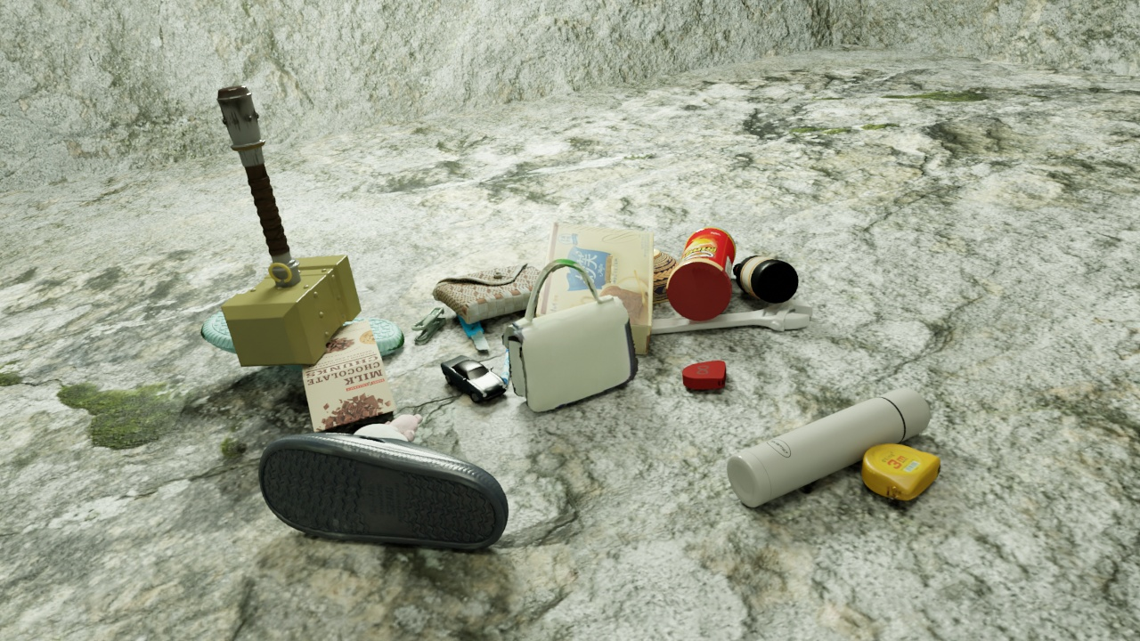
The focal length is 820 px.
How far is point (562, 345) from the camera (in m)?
0.947
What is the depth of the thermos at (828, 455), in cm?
81.2
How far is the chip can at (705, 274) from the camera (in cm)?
118.4
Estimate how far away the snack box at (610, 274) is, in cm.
113.9
